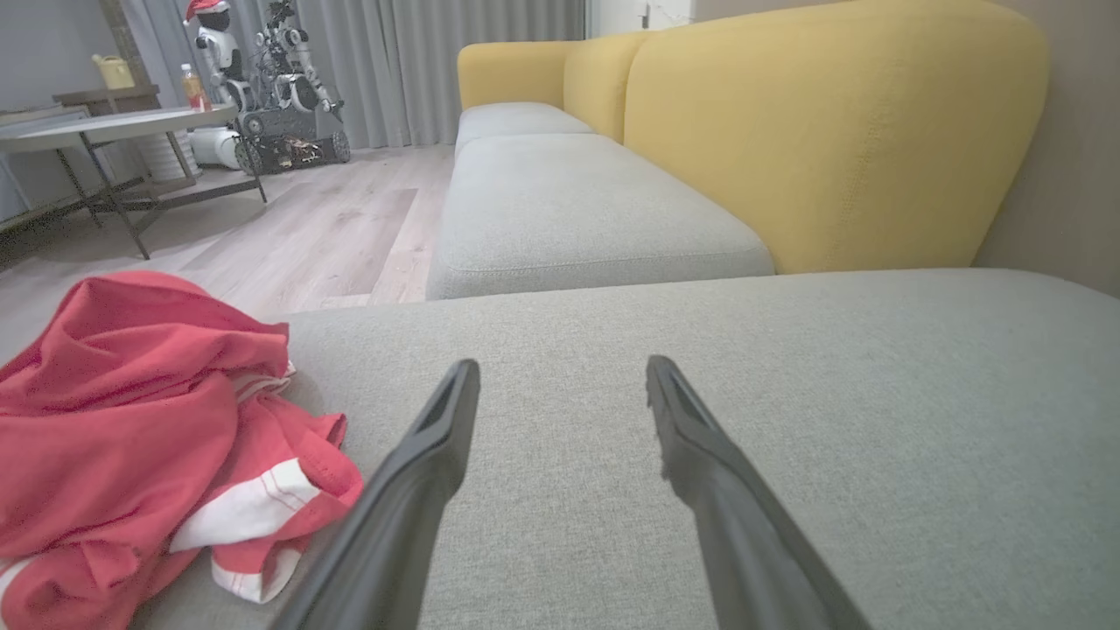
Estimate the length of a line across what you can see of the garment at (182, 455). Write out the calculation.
Actual size ≈ 15.4 cm
Edges: (182, 279), (182, 571)
Apparent size = 571 − 279 = 292 px
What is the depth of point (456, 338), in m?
0.388
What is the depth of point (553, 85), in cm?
252.4
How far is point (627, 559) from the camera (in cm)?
21.5
